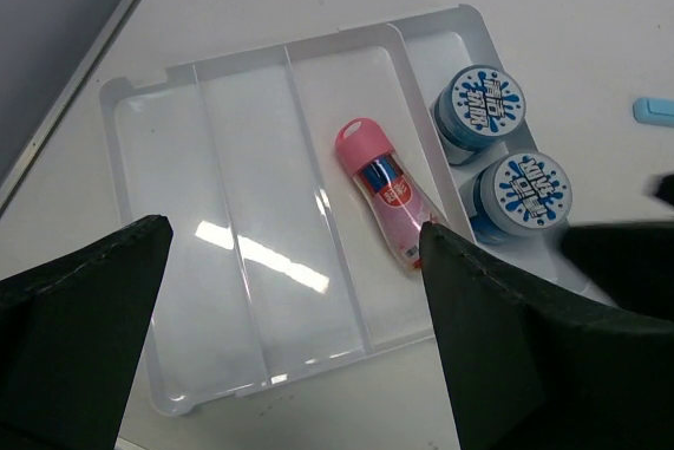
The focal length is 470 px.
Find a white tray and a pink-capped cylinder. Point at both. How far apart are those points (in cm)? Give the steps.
White tray: pixel (285, 288), depth: about 37.7 cm
Pink-capped cylinder: pixel (400, 206), depth: about 36.1 cm
Offset in the image plane: about 11.4 cm
Depth offset = 37.7 - 36.1 = 1.6 cm
Straight-line distance = sqrt(offset in the image plane^2 + depth offset^2) = sqrt(11.4^2 + 1.6^2) = 11.5 cm
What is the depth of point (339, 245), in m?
0.384
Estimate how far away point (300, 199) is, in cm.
39.8
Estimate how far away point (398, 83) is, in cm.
43.5
